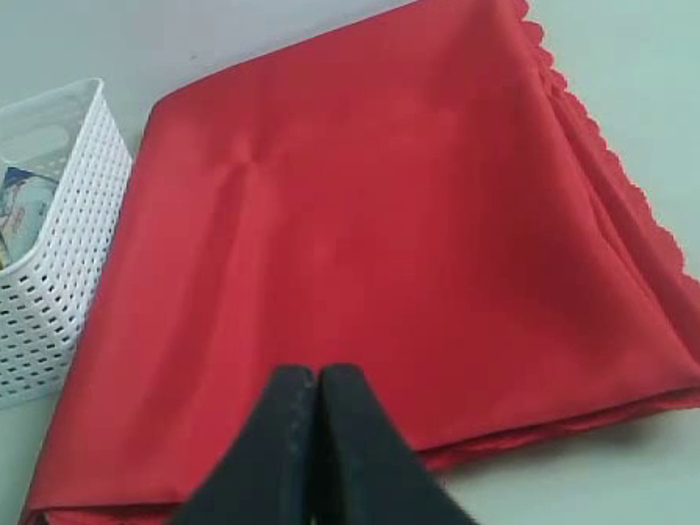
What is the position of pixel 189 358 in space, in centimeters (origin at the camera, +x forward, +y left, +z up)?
(39.1, 8.1, -4.9)

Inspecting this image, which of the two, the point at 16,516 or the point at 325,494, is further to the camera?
the point at 16,516

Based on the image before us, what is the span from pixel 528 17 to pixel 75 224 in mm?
376

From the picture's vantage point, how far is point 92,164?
46.4 cm

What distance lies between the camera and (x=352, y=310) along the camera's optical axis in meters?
0.390

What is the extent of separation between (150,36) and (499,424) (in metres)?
0.441

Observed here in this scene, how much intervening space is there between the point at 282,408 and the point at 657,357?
24.7cm

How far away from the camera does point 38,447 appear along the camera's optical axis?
400mm

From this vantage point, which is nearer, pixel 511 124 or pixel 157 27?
pixel 511 124

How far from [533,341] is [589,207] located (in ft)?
0.273

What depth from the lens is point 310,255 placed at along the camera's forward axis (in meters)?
0.433

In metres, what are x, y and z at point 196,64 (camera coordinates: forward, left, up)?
(0.630, 0.129, 0.165)

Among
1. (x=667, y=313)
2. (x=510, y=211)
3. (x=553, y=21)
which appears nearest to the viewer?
(x=667, y=313)

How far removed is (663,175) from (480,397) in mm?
174

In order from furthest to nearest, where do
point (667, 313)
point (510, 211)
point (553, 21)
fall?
point (553, 21) → point (510, 211) → point (667, 313)

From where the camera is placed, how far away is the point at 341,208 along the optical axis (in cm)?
45.6

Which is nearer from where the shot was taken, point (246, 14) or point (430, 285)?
point (430, 285)

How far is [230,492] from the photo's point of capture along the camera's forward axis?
8.2cm

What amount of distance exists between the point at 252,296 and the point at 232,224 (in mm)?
67

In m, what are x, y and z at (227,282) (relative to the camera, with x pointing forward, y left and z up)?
(0.428, 0.068, -0.011)

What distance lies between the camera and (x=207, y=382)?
37.8 cm

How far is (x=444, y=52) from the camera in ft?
1.802

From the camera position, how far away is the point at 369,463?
0.089m
